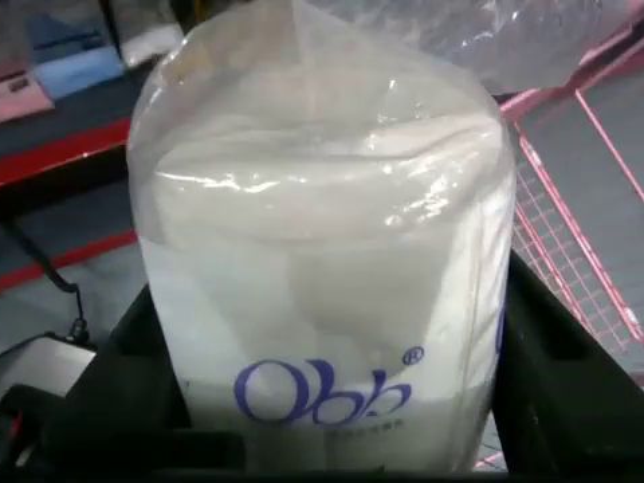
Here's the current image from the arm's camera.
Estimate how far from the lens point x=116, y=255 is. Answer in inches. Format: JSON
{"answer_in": 43}
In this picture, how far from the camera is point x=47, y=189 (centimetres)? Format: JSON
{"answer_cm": 101}
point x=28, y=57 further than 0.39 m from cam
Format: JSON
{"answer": true}
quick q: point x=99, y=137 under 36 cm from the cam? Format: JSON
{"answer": false}
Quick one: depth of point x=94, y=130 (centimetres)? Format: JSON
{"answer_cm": 67}
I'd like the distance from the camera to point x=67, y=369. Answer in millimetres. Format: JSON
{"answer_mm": 829}
